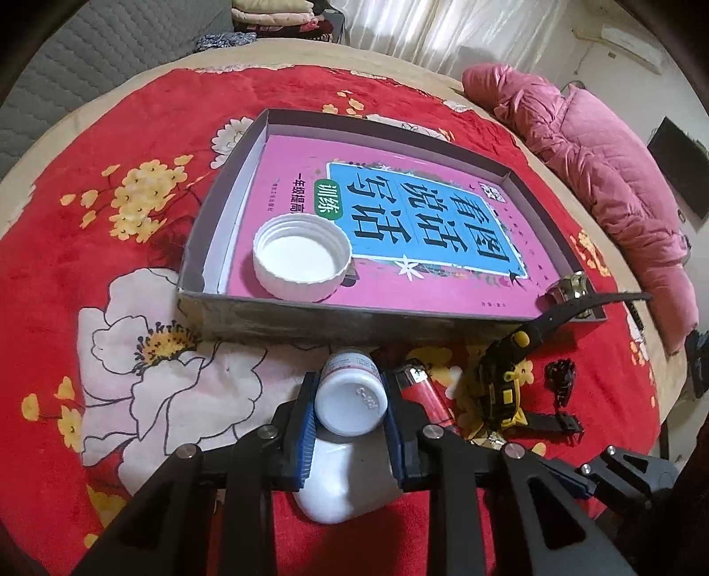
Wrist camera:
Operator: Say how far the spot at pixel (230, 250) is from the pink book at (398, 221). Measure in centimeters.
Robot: 11.7
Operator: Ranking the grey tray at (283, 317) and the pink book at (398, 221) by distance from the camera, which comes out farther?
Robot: pink book
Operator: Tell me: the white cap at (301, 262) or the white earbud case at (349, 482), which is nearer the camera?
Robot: white earbud case
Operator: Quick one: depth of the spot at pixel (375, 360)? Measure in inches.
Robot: 5.4
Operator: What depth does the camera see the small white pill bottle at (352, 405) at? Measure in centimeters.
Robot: 9.5
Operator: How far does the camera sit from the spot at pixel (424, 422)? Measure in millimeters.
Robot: 85
